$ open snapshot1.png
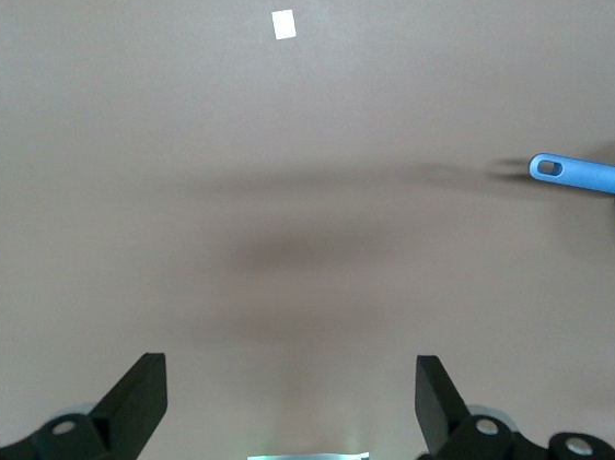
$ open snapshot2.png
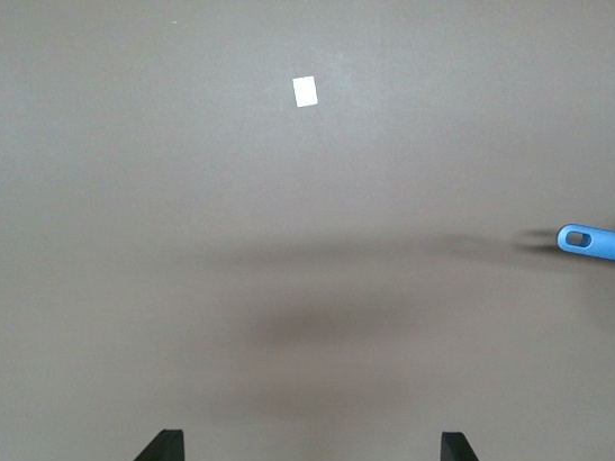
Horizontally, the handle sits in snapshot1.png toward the right.
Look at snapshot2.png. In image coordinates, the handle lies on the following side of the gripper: right.
